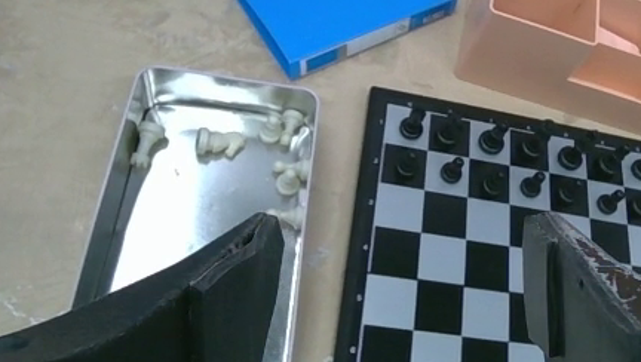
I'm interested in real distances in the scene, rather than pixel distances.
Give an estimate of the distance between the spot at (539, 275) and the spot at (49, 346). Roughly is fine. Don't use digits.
nine centimetres

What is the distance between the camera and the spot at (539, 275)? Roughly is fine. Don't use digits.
thirteen centimetres

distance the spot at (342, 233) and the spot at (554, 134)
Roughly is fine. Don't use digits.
eighteen centimetres

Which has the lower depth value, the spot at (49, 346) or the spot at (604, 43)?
the spot at (49, 346)

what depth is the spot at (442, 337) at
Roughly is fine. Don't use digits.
forty centimetres

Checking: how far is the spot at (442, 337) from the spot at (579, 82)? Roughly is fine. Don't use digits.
twenty-two centimetres

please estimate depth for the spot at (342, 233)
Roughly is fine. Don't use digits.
forty-four centimetres

